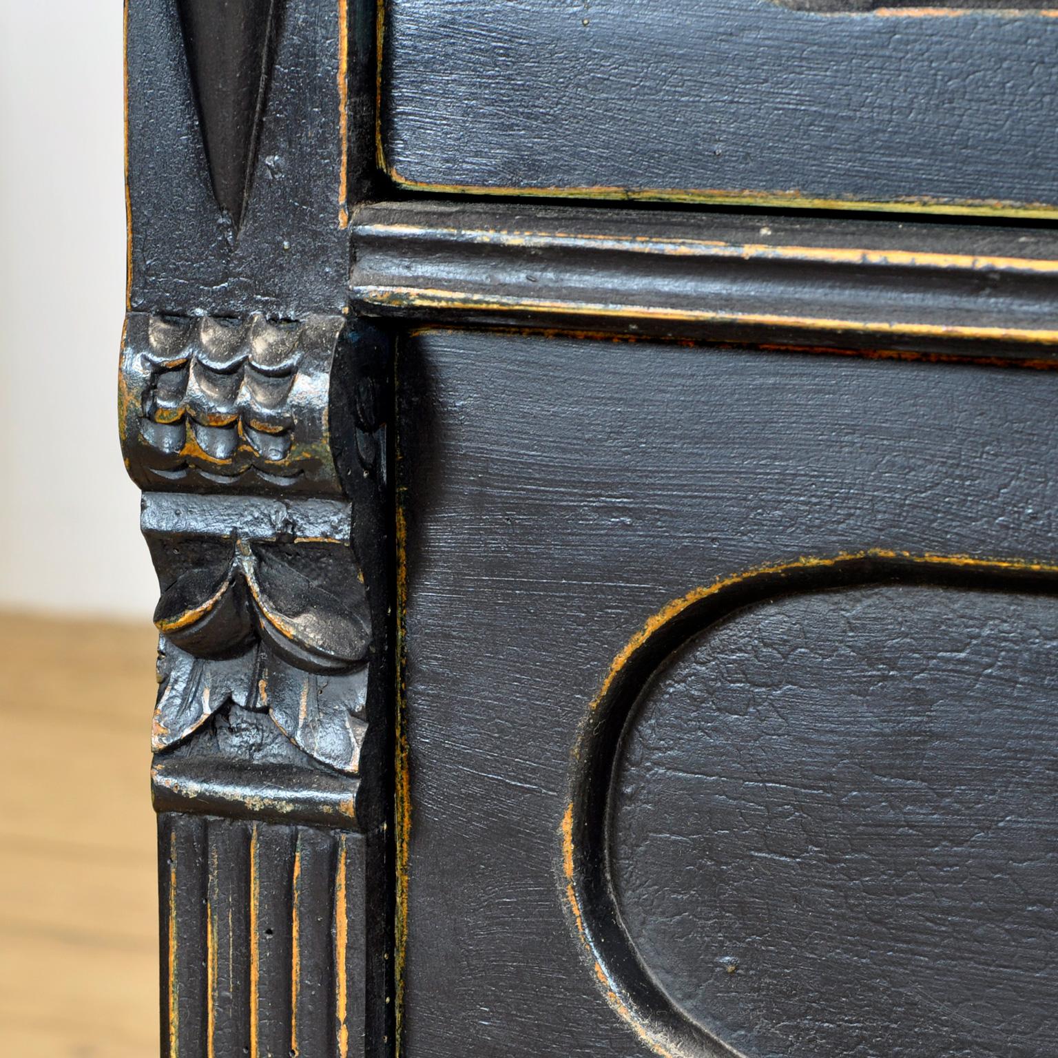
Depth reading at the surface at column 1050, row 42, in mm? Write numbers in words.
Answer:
three hundred ninety-four millimetres
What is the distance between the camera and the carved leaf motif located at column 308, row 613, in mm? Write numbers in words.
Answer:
four hundred forty-five millimetres
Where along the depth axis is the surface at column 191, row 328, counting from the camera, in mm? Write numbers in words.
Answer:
four hundred thirty-nine millimetres
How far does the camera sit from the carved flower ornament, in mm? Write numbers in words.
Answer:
four hundred forty-six millimetres
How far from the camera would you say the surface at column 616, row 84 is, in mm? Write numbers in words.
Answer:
four hundred seventeen millimetres
